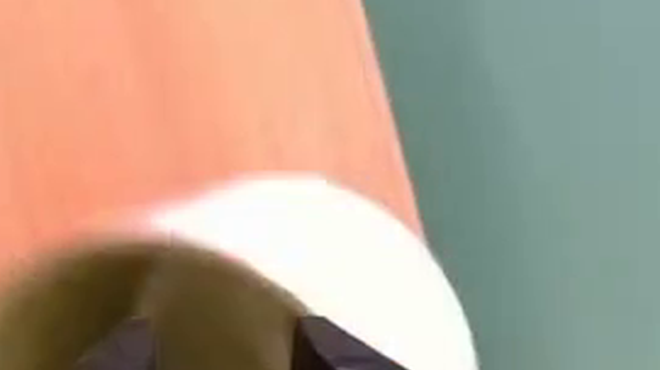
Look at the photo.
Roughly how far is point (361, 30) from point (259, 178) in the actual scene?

I get 4.8 centimeters.

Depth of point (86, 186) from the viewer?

23.5 centimeters from the camera.

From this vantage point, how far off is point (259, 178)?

Somewhere near 22.2 centimeters.

